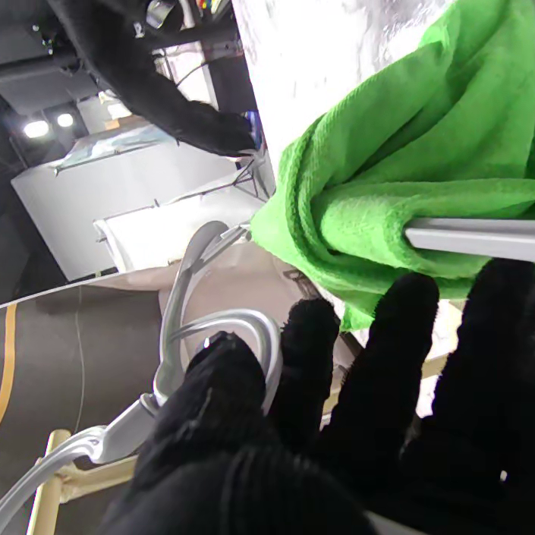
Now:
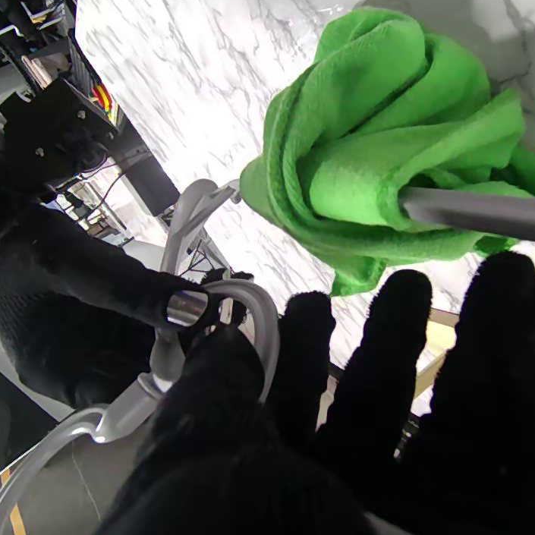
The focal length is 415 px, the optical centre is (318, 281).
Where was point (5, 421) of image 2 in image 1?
[23, 260]
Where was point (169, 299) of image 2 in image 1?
moved
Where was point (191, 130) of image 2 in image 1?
[292, 40]
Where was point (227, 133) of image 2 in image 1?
[328, 55]
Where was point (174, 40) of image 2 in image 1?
out of view
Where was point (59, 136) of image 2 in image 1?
out of view
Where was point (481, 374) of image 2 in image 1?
on the gripper
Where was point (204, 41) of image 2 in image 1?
out of view
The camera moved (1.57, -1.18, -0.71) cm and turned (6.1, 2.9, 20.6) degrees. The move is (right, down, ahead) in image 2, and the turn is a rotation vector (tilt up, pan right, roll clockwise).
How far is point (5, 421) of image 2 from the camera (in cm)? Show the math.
In image 1: (23, 260)
Lens distortion: small
Corrected for the turn = (23, 260) rotated by (-6.1, -2.9, -20.6) degrees = (6, 418)
Shift in y = 418 - 421 = -3 px, too small to triangulate
Depth by eye ~ 431.3 cm
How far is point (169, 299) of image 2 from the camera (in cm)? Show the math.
In image 1: it moved, so can't triangulate
Depth by eye ~ 15.6 cm
